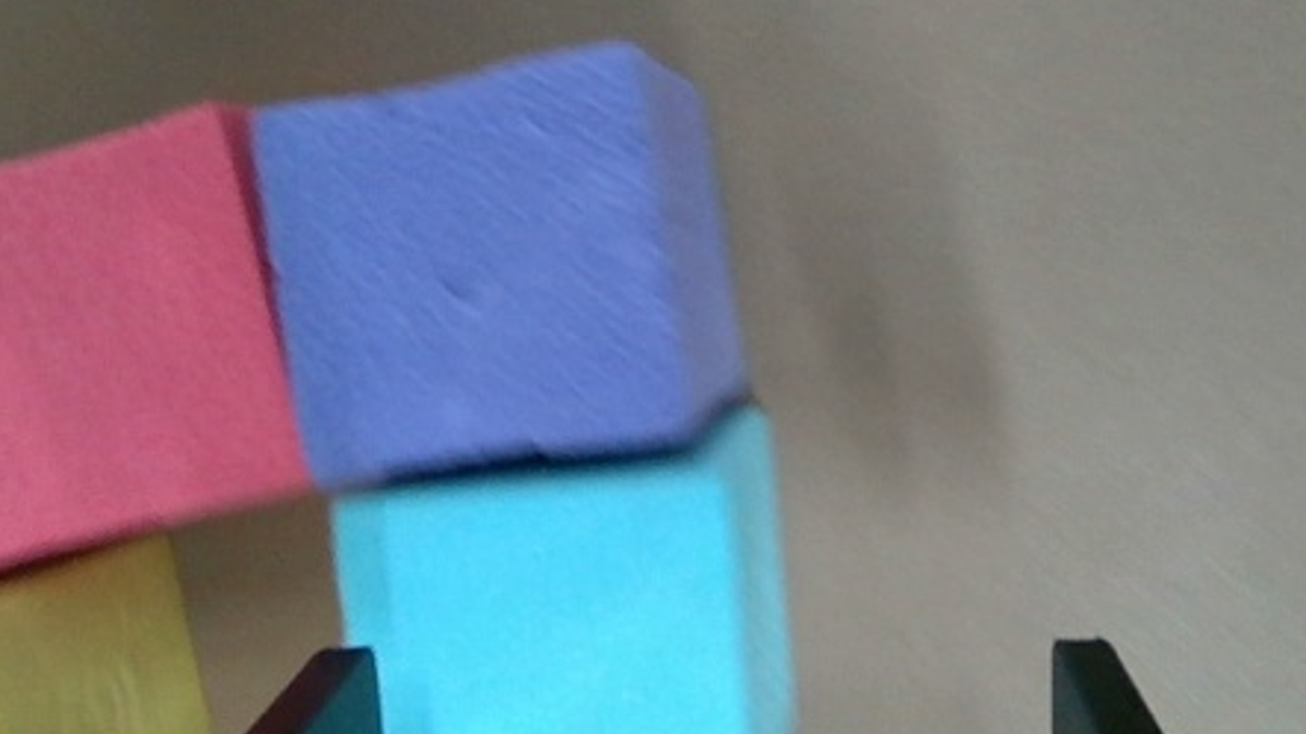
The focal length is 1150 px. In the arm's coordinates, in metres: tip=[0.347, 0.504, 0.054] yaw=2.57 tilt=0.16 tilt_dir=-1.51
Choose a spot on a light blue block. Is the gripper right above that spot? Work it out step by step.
Light blue block: at (573, 626)
Going straight down, the gripper lands at: (719, 661)
Offset right in the picture ≈ -0.020 m
Offset up in the picture ≈ 0.006 m
Picture right, in the arm's axes = (cos(yaw), sin(yaw)) = (cos(2.57), sin(2.57)) = (-0.841, 0.541)
Picture up, in the arm's axes = (-sin(yaw), cos(yaw)) = (-0.541, -0.841)
Move = offset right × picture right + offset up × picture up = -0.020 × (-0.841, 0.541) + 0.006 × (-0.541, -0.841) = (0.014, -0.016) m
Goal = tip + move = (0.347, 0.504) + (0.014, -0.016) = (0.361, 0.488) m
Distance to move = √(0.014² + (-0.016)²) = 0.021 m
Lined up (within 0.02 m)? 0.021 ≥ 0.02, so no
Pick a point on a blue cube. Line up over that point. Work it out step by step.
Blue cube: at (496, 240)
Going straight down, the gripper lands at: (719, 661)
Offset right in the picture ≈ -0.031 m
Offset up in the picture ≈ 0.061 m
Picture right, in the arm's axes = (cos(yaw), sin(yaw)) = (cos(2.57), sin(2.57)) = (-0.841, 0.541)
Picture up, in the arm's axes = (-sin(yaw), cos(yaw)) = (-0.541, -0.841)
Move = offset right × picture right + offset up × picture up = -0.031 × (-0.841, 0.541) + 0.061 × (-0.541, -0.841) = (-0.007, -0.068) m
Goal = tip + move = (0.347, 0.504) + (-0.007, -0.068) = (0.340, 0.436) m
Distance to move = √((-0.007)² + (-0.068)²) = 0.068 m
Already lined up (within 0.02 m)? 0.068 ≥ 0.02, so no
